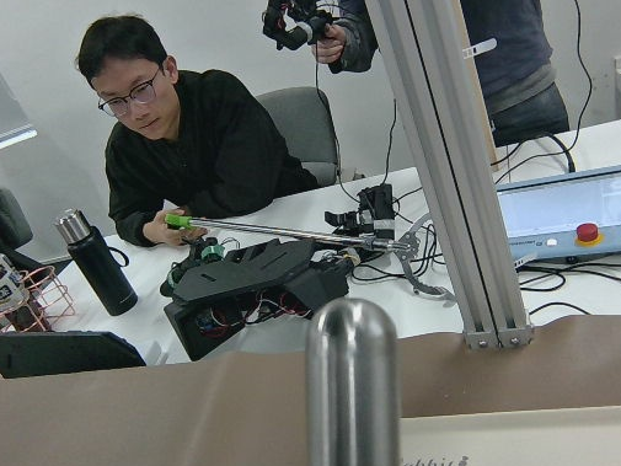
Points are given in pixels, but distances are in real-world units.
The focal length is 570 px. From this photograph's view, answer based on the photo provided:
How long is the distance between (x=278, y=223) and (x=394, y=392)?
1221 millimetres

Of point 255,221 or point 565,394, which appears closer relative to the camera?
point 565,394

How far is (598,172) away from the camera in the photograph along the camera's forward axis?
97.1cm

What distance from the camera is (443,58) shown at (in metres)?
0.466

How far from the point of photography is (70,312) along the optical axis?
1.333 metres

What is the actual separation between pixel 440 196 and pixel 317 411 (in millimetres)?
447

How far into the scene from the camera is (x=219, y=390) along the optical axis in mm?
731

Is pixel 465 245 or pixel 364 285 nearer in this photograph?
pixel 465 245

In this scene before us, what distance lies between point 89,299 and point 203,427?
2.571 ft

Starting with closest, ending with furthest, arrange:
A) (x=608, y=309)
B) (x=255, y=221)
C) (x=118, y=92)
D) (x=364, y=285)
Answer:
(x=608, y=309), (x=364, y=285), (x=118, y=92), (x=255, y=221)

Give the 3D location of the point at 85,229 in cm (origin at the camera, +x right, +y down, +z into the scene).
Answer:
(-46.5, -0.8, 117.1)

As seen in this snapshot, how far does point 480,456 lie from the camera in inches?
20.37

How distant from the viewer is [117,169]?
148.6 centimetres

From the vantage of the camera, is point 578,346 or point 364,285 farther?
point 364,285

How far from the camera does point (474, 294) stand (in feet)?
1.925

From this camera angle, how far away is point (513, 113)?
147.8 centimetres

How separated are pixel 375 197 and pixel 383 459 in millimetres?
949

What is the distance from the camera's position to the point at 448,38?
1.502ft

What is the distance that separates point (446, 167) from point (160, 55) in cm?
92.7

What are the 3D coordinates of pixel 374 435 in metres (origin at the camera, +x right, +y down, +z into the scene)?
(0.012, 0.037, 0.105)

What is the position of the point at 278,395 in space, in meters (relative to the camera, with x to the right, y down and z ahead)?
(-0.038, 0.195, 0.684)

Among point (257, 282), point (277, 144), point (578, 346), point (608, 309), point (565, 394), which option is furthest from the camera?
point (277, 144)

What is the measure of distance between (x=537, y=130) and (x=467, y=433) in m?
1.128
